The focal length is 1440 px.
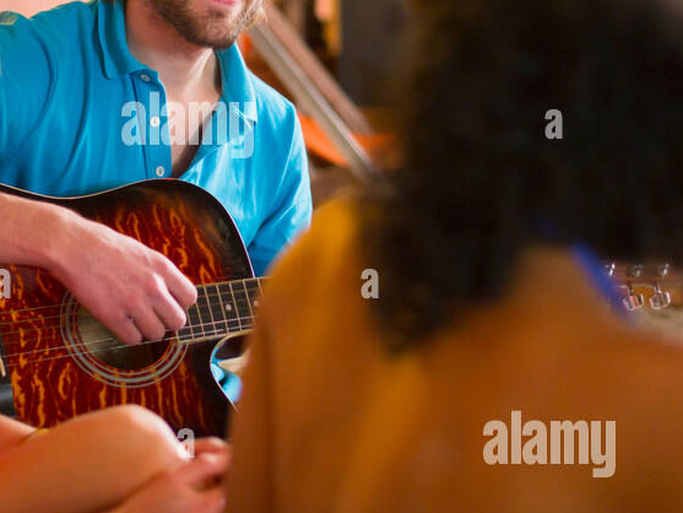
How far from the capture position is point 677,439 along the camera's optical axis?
0.80m

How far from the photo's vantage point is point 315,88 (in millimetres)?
1634

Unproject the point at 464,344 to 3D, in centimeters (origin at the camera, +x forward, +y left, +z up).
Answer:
(88, -7, -5)

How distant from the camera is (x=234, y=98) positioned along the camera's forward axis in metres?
2.03

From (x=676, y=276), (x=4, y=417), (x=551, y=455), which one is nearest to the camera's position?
(x=551, y=455)

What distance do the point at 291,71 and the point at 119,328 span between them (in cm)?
37

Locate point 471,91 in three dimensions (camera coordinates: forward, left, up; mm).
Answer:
(862, -77, 98)

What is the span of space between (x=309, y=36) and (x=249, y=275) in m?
3.62

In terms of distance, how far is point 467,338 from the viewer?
0.88m

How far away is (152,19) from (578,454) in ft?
4.32

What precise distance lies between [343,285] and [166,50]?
3.69ft

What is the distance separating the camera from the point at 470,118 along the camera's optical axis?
0.86 m

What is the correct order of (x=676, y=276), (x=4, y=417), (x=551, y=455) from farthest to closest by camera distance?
(x=676, y=276), (x=4, y=417), (x=551, y=455)

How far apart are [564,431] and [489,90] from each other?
20 centimetres

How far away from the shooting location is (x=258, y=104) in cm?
206

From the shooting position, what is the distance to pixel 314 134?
3514 millimetres

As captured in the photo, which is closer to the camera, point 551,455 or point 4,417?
point 551,455

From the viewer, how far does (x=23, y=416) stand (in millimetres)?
1697

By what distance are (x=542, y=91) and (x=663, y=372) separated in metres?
0.18

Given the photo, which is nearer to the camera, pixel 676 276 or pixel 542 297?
pixel 542 297

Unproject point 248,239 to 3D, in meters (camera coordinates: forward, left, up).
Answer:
(2.07, 0.13, 0.02)

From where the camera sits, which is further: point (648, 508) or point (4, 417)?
point (4, 417)

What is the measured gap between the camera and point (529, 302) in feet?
2.85
